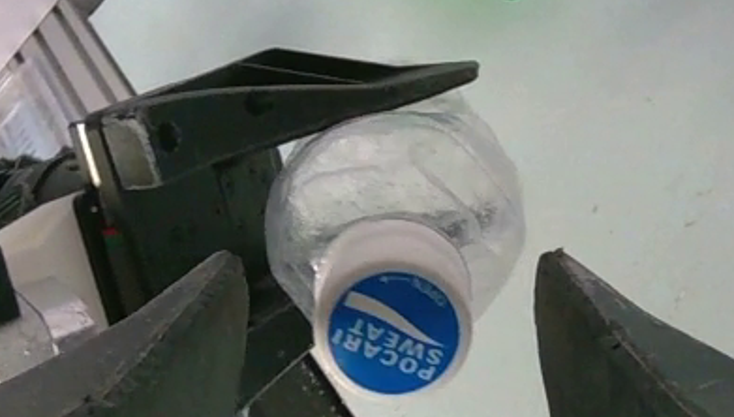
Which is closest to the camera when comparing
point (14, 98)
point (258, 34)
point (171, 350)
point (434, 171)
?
point (171, 350)

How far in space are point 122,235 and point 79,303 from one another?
41mm

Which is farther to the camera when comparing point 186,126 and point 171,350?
point 186,126

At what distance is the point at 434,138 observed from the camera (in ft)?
0.724

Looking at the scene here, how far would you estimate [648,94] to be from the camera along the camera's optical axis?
45.3 centimetres

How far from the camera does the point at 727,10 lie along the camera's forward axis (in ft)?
1.450

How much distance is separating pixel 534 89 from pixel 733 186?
0.431 feet

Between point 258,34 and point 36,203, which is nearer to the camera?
point 36,203

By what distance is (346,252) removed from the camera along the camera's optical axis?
154 millimetres

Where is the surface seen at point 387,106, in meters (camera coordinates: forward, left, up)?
(0.249, -0.007, 0.032)

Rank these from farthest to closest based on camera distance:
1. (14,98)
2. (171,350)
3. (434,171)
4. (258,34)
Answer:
(14,98) → (258,34) → (434,171) → (171,350)

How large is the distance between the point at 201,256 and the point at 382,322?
0.342 ft

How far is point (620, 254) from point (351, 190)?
27.6 cm

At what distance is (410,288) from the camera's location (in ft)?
0.473

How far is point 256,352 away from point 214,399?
0.108m

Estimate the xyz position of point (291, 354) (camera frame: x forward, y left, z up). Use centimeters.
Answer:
(24.0, 2.2, -4.2)

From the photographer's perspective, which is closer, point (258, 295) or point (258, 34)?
point (258, 295)

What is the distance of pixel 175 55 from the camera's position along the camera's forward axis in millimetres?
667

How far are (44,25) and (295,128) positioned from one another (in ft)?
2.048

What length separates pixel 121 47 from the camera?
0.706 m

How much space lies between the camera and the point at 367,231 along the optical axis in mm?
158

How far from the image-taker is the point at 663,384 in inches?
3.34

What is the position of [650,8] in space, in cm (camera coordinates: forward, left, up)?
(46.6, -16.7, 11.8)
